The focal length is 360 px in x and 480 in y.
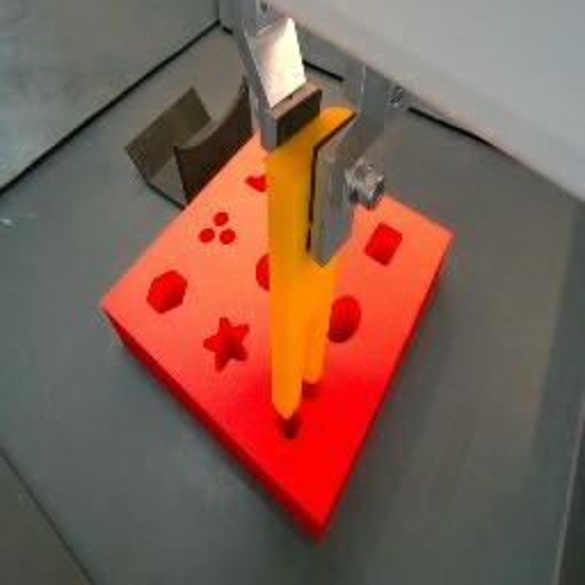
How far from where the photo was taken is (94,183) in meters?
0.46

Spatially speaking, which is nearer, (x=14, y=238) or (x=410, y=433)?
(x=410, y=433)

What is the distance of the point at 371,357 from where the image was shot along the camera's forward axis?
277 mm

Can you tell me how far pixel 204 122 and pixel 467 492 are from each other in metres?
0.45

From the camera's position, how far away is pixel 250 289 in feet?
1.02

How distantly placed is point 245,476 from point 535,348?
0.913 feet

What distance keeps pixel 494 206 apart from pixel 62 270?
495mm

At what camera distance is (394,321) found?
0.954 feet

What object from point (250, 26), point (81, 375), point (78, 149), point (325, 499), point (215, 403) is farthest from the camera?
point (78, 149)

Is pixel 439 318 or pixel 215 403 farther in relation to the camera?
pixel 439 318

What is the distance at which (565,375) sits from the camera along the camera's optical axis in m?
0.32

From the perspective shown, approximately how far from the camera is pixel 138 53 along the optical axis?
1.820 ft

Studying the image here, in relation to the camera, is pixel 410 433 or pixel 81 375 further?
pixel 81 375

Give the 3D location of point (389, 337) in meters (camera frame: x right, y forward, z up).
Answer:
(0.083, 0.284, -0.025)

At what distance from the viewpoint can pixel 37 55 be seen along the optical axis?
0.48 meters

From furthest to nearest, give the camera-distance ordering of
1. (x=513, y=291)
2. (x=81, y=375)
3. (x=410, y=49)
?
1. (x=513, y=291)
2. (x=81, y=375)
3. (x=410, y=49)

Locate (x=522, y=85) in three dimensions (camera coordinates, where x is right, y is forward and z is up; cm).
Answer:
(4.1, 6.2, 2.7)

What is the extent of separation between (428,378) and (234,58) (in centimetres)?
48.9

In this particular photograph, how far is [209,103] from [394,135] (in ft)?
0.88

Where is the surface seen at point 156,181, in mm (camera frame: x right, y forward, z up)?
(-162, 447, 107)

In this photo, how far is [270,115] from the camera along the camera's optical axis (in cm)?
12.5

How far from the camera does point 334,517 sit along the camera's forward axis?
0.27 meters

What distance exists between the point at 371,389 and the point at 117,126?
1.506 feet
